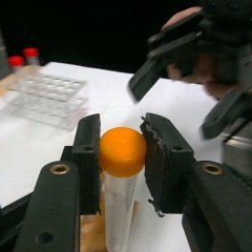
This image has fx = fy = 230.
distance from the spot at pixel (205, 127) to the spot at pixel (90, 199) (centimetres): 12.7
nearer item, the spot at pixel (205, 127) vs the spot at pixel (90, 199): spot at pixel (90, 199)
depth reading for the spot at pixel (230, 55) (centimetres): 21.8
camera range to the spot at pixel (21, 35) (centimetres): 133.0
